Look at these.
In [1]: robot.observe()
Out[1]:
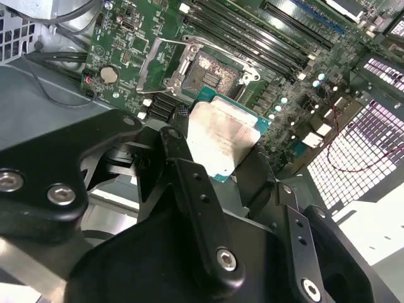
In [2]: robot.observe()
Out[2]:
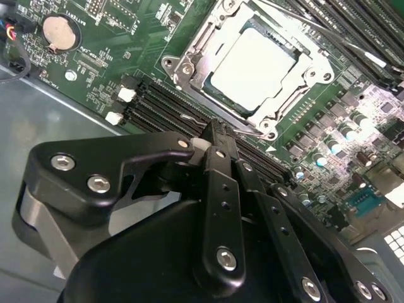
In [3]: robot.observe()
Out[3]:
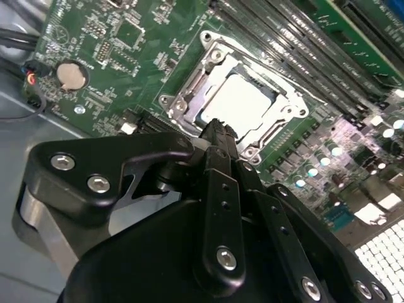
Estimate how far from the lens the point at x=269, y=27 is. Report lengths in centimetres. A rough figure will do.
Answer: 17 centimetres
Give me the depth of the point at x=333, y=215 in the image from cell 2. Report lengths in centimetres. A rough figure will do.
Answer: 23 centimetres
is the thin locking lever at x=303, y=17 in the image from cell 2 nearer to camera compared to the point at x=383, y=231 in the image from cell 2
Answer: Yes
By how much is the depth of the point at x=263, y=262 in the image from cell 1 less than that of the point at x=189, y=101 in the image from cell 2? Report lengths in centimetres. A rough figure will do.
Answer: 11 centimetres
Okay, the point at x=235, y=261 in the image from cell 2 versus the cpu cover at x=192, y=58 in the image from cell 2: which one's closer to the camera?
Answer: The point at x=235, y=261 in the image from cell 2
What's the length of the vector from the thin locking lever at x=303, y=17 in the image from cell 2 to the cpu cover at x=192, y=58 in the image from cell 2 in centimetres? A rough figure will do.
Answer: 7 centimetres
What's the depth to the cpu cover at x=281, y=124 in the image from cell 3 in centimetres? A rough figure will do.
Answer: 20 centimetres
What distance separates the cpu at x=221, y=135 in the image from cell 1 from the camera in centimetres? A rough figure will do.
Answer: 14 centimetres
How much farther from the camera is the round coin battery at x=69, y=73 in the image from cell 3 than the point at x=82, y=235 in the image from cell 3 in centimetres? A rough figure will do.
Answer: 11 centimetres
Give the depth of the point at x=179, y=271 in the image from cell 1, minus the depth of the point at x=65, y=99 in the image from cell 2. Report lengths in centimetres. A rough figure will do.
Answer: -12 centimetres
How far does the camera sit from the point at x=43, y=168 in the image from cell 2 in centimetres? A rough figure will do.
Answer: 7 centimetres
